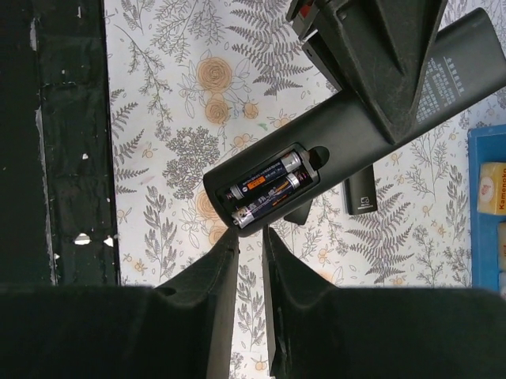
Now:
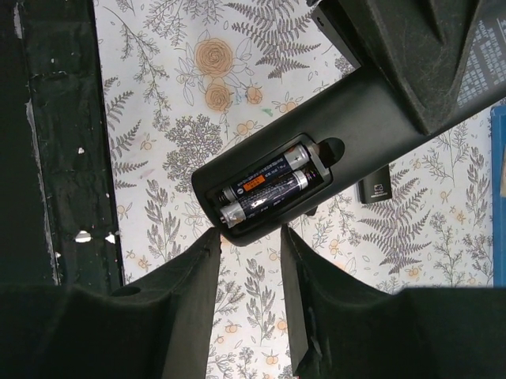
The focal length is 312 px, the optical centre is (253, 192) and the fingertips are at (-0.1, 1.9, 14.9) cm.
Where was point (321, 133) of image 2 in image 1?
[310, 142]
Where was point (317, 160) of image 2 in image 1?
[307, 164]
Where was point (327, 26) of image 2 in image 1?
[315, 57]
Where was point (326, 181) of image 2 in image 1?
[314, 181]
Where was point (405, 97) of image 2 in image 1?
[376, 115]
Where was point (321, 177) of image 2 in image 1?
[310, 178]
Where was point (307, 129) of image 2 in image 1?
[300, 139]
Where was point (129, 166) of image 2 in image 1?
[130, 173]
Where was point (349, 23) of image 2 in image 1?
[332, 57]
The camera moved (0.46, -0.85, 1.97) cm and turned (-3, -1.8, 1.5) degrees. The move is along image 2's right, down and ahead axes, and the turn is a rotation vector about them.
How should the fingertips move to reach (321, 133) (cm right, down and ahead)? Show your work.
Same point in image 1: (310, 142)
Lens distortion: small
Corrected for the turn = (310, 142) rotated by (3, 1.8, -1.5) degrees = (319, 123)
Parallax in y = 123 - 133 = -10 px
Pixels from centre = 123 - 192 = -69 px
Depth = (focal length · move down - pixels from centre · move ahead) / parallax = (312 · (-0.85) - (-69) · 1.97) / (-10) = (-265.2 - (-135.93)) / (-10) = -129.27 / (-10) = 12.9 cm
Right of the camera = (x - centre x) · depth / focal length = (321 - 253) · 12.9 / 312 = 2.8 cm
Down from the camera = (y - centre y) · depth / focal length = (133 - 192) · 12.9 / 312 = -2.4 cm
Offset = (right, down, depth) - fingertips = (2.8, -2.4, 12.9) - (-0.1, 1.9, 14.9) = (2.9, -4.3, -2.0) cm
Would the fingertips close on that exact spot? no
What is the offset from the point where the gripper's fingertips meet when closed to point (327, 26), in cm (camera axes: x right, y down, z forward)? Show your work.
Same point in image 1: (315, 57)
Lens distortion: small
Corrected for the turn = (315, 57) rotated by (3, 1.8, -1.5) degrees = (323, 34)
Parallax in y = 34 - 26 = 8 px, too small to triangulate
Estimated depth ≈ 14.9 cm
Right of the camera ≈ 3.6 cm
Down from the camera ≈ -8.1 cm
Offset = (right, down, depth) - fingertips = (3.6, -8.1, 14.9) - (-0.1, 1.9, 14.9) = (3.7, -10.0, 0.0) cm
Would the fingertips close on that exact spot? no
